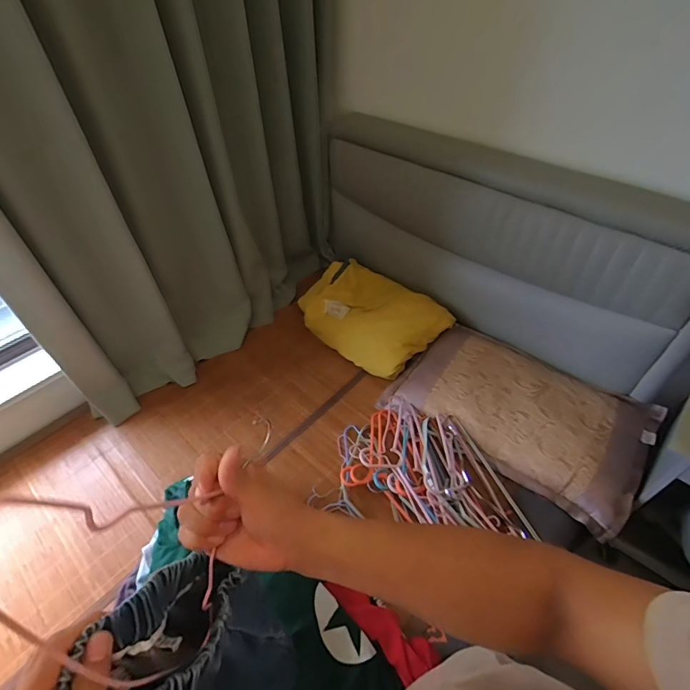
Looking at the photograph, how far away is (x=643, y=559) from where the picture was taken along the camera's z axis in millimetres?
1362

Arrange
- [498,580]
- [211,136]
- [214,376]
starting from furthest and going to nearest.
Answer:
[214,376], [211,136], [498,580]

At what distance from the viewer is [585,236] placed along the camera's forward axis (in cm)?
104.5

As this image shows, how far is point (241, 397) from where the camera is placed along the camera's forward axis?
1.34 meters

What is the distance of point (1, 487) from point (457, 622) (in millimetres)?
1317

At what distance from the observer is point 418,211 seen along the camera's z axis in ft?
4.73

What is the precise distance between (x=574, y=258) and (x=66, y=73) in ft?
4.24

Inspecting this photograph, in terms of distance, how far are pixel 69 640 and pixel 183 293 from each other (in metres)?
1.07

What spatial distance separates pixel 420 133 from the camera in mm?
1404

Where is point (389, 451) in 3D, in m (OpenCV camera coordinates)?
(0.125, 0.298, 1.133)

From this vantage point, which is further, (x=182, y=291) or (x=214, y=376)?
(x=214, y=376)

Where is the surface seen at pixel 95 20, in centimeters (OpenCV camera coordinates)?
(-51.4, -66.9, 83.2)

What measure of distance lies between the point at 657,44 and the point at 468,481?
96.8 cm

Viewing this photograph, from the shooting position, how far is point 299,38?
1.19m

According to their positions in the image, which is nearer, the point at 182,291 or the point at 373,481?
the point at 373,481

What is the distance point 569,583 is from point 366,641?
64.7 centimetres

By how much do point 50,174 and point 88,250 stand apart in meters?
0.18

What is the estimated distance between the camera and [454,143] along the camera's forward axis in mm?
1343

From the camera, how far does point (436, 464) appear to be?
1131 mm

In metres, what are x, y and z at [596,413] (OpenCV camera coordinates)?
(0.732, 0.201, 1.178)

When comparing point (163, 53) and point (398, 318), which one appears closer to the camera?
point (163, 53)

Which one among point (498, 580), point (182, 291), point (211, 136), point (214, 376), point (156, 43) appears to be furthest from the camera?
point (214, 376)

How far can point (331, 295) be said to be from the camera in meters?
1.56
